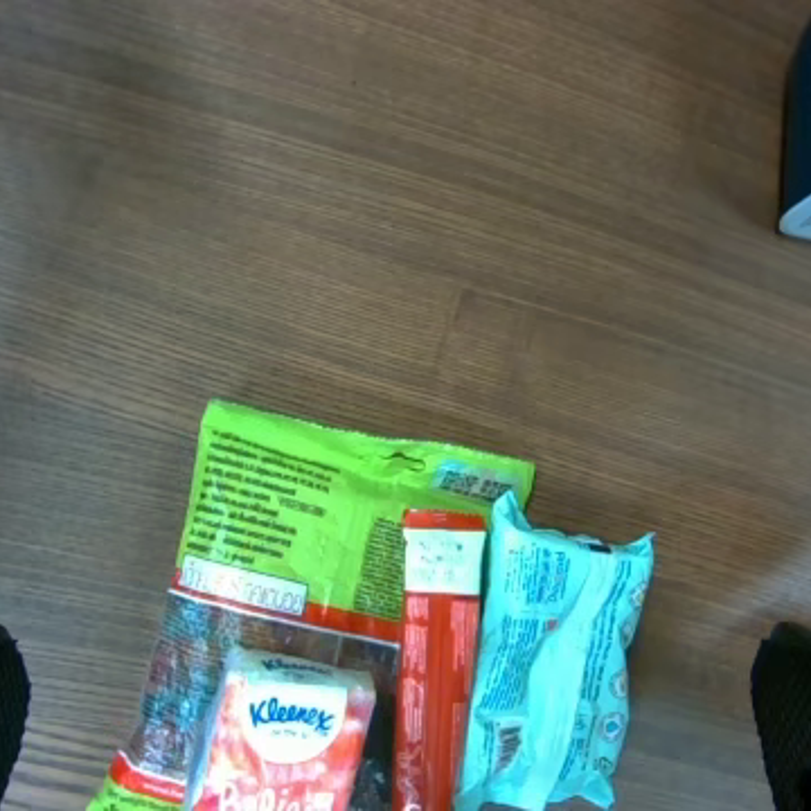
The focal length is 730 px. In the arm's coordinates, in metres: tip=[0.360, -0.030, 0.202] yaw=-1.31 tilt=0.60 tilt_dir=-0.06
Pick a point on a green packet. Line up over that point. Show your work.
Green packet: pixel (305, 487)
Where the gripper would land: (283, 548)
Offset right in the image ≈ 0.008 m
Offset up in the image ≈ 0.023 m
Image right, in the arm's axes = (cos(yaw), sin(yaw)) = (cos(-1.31), sin(-1.31)) = (0.258, -0.966)
Image up, in the arm's axes = (-sin(yaw), cos(yaw)) = (0.966, 0.258)
Move = offset right × image right + offset up × image up = 0.008 × (0.258, -0.966) + 0.023 × (0.966, 0.258) = (0.024, -0.002) m
New position = tip + move = (0.360, -0.030) + (0.024, -0.002) = (0.384, -0.032) m
Length of the move = √(0.024² + (-0.002)²) = 0.024 m
Lined up already (within 0.02 m)? 0.024 ≥ 0.02, so no
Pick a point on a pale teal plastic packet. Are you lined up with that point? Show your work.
Pale teal plastic packet: pixel (564, 582)
Where the gripper would land: (283, 548)
Offset right in the image ≈ 0.109 m
Offset up in the image ≈ -0.014 m
Image right, in the arm's axes = (cos(yaw), sin(yaw)) = (cos(-1.31), sin(-1.31)) = (0.258, -0.966)
Image up, in the arm's axes = (-sin(yaw), cos(yaw)) = (0.966, 0.258)
Move = offset right × image right + offset up × image up = 0.109 × (0.258, -0.966) + (-0.014) × (0.966, 0.258) = (0.015, -0.109) m
New position = tip + move = (0.360, -0.030) + (0.015, -0.109) = (0.375, -0.139) m
Length of the move = √(0.015² + (-0.109)²) = 0.110 m
Lined up (within 0.02 m)? 0.110 ≥ 0.02, so no
